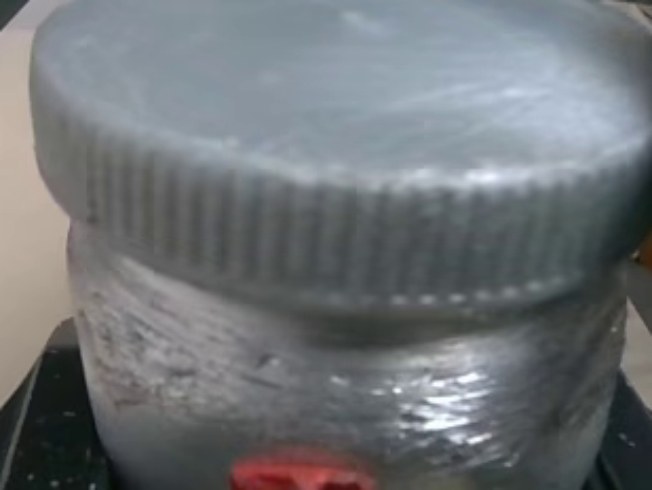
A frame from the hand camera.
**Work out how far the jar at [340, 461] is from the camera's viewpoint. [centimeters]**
5.6

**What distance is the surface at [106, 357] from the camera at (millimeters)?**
60

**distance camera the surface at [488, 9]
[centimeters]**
6.8

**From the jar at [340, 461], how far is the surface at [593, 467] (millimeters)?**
25

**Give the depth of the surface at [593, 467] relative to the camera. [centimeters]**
7.0

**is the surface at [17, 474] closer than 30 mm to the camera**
No.

